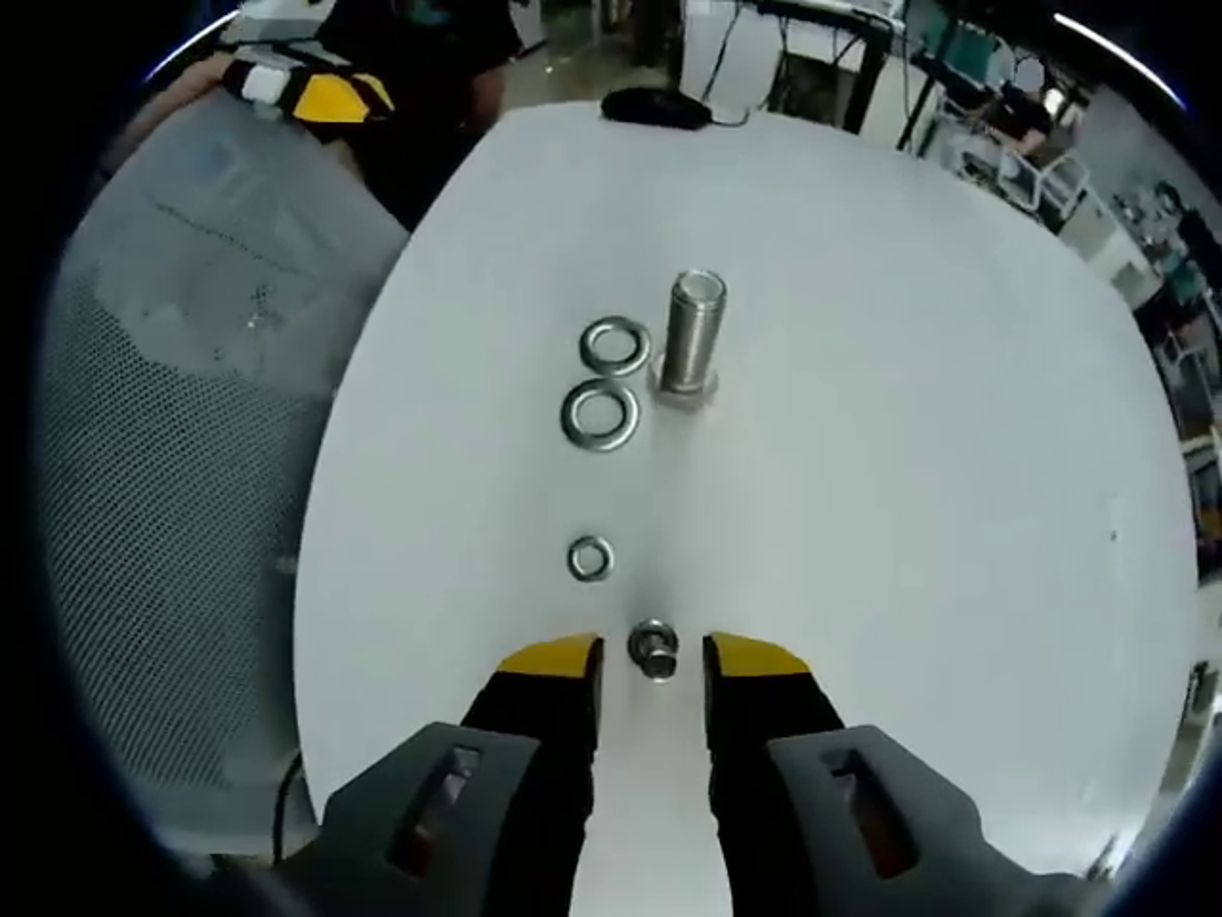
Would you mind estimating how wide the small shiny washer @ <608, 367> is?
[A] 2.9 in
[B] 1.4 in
B
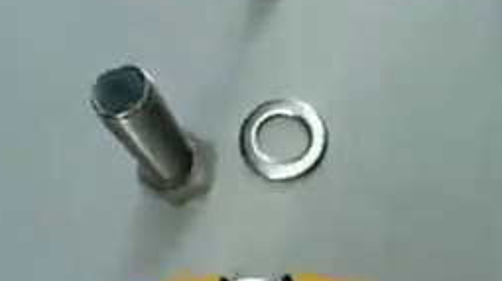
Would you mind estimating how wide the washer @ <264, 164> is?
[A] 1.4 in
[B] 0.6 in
A
